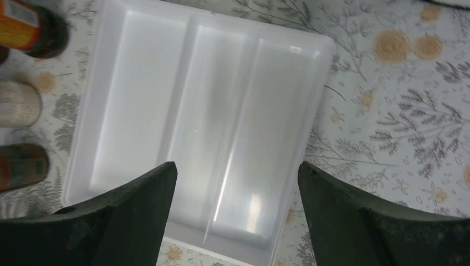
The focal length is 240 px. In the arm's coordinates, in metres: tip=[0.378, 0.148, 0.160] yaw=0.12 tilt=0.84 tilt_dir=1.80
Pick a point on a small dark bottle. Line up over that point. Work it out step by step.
Small dark bottle: at (33, 27)
Going straight down, the gripper lands at: (252, 144)
Gap right in the image ~ -0.252 m
Gap up in the image ~ 0.140 m
Image right, in the arm's axes = (cos(yaw), sin(yaw)) = (cos(0.12), sin(0.12)) = (0.993, 0.120)
Image up, in the arm's axes = (-sin(yaw), cos(yaw)) = (-0.120, 0.993)
Move = gap right * image right + gap up * image up = -0.252 * (0.993, 0.120) + 0.140 * (-0.120, 0.993) = (-0.267, 0.109) m
New position = tip + move = (0.378, 0.148) + (-0.267, 0.109) = (0.111, 0.257) m
Distance to move = sqrt((-0.267)**2 + 0.109**2) = 0.288 m
Lined up before the move (within 0.02 m)? 0.288 >= 0.02, so no
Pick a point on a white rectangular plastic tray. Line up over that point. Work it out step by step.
White rectangular plastic tray: at (203, 94)
Going straight down, the gripper lands at: (252, 144)
Gap right in the image ~ -0.063 m
Gap up in the image ~ 0.064 m
Image right, in the arm's axes = (cos(yaw), sin(yaw)) = (cos(0.12), sin(0.12)) = (0.993, 0.120)
Image up, in the arm's axes = (-sin(yaw), cos(yaw)) = (-0.120, 0.993)
Move = gap right * image right + gap up * image up = -0.063 * (0.993, 0.120) + 0.064 * (-0.120, 0.993) = (-0.070, 0.056) m
New position = tip + move = (0.378, 0.148) + (-0.070, 0.056) = (0.308, 0.204) m
Distance to move = sqrt((-0.070)**2 + 0.056**2) = 0.090 m
Lined up before the move (within 0.02 m)? 0.090 >= 0.02, so no
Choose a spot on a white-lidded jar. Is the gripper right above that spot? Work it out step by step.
White-lidded jar: at (20, 98)
Going straight down, the gripper lands at: (252, 144)
Gap right in the image ~ -0.302 m
Gap up in the image ~ 0.062 m
Image right, in the arm's axes = (cos(yaw), sin(yaw)) = (cos(0.12), sin(0.12)) = (0.993, 0.120)
Image up, in the arm's axes = (-sin(yaw), cos(yaw)) = (-0.120, 0.993)
Move = gap right * image right + gap up * image up = -0.302 * (0.993, 0.120) + 0.062 * (-0.120, 0.993) = (-0.307, 0.025) m
New position = tip + move = (0.378, 0.148) + (-0.307, 0.025) = (0.071, 0.173) m
Distance to move = sqrt((-0.307)**2 + 0.025**2) = 0.308 m
Lined up (within 0.02 m)? 0.308 >= 0.02, so no
